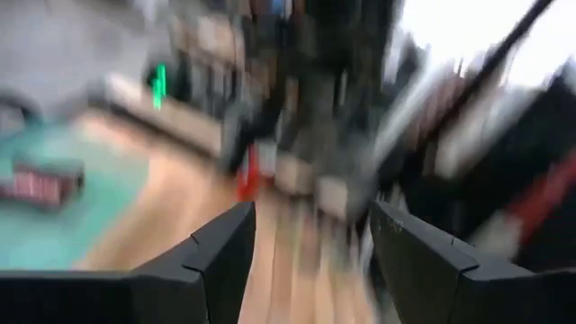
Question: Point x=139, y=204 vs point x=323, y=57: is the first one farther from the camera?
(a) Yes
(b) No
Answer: a

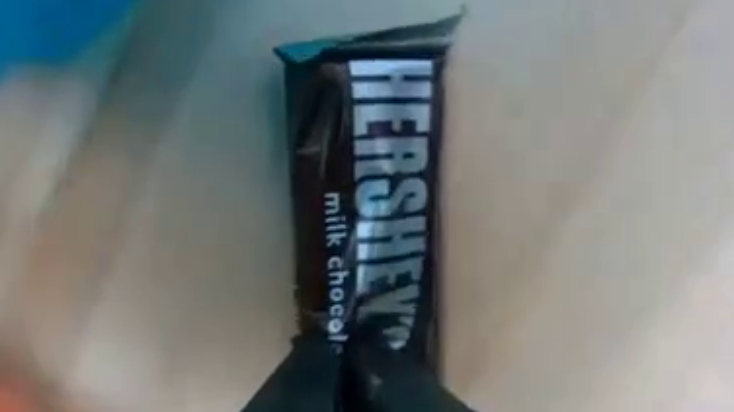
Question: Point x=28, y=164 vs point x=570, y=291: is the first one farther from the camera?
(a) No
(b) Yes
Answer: a

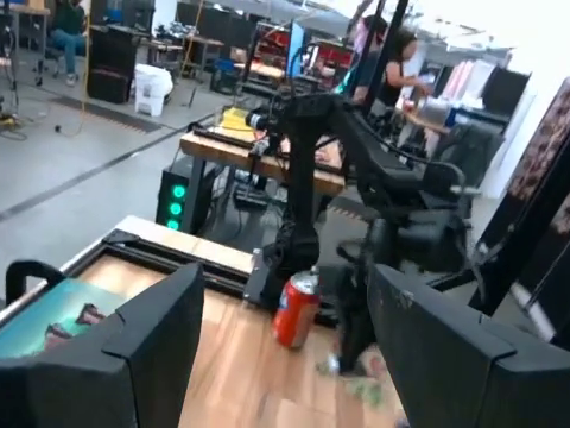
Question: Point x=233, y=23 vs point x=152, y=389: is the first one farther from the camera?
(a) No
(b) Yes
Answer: b

